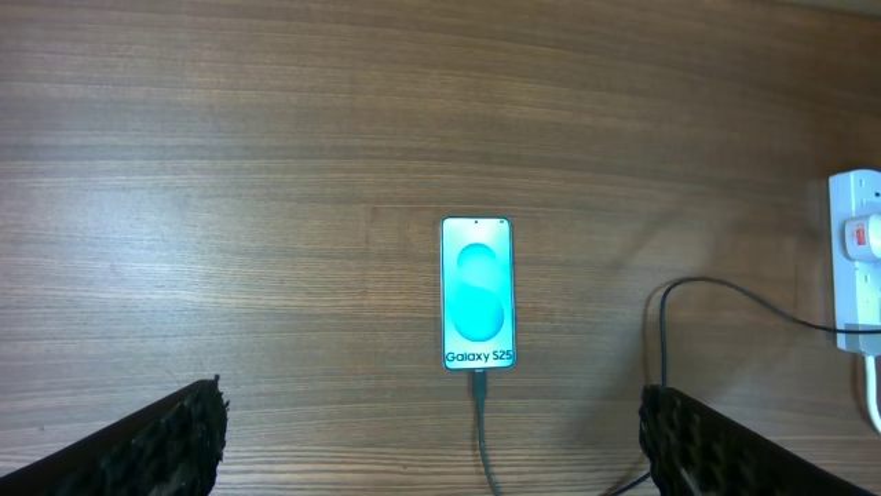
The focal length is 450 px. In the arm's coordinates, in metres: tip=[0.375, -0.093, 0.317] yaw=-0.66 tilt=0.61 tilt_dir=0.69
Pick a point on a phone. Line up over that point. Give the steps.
Phone: at (478, 323)
Where the gripper would land: (384, 332)
Gap right in the picture: about 0.089 m
Gap up in the picture: about 0.009 m
Picture right, in the arm's axes = (cos(yaw), sin(yaw)) = (cos(-0.66), sin(-0.66)) = (0.790, -0.613)
Picture up, in the arm's axes = (-sin(yaw), cos(yaw)) = (0.613, 0.790)
Move = gap right * picture right + gap up * picture up = 0.089 * (0.790, -0.613) + 0.009 * (0.613, 0.790) = (0.076, -0.047) m
Target = tip + move = (0.375, -0.093) + (0.076, -0.047) = (0.451, -0.140) m
Distance to move = sqrt(0.076^2 + (-0.047)^2) = 0.089 m
Lined up before the move (within 0.02 m)? 0.089 >= 0.02, so no
